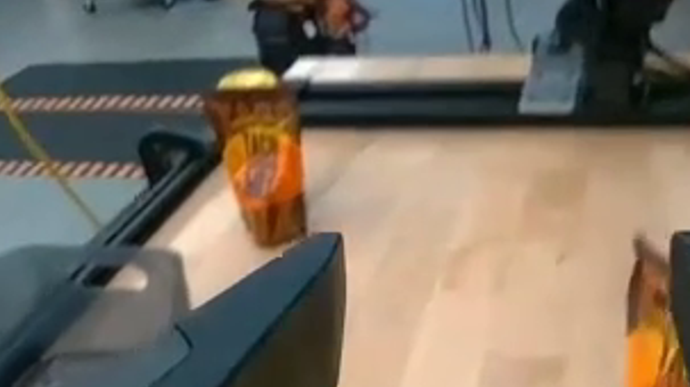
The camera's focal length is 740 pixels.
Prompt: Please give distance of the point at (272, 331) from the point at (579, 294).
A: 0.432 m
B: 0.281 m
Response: A

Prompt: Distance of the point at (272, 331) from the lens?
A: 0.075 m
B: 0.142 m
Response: A

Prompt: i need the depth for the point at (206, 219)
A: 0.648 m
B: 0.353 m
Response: A

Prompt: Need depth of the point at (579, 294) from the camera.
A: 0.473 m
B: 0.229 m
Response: A

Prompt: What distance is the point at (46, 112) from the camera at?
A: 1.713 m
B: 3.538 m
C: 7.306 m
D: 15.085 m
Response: B

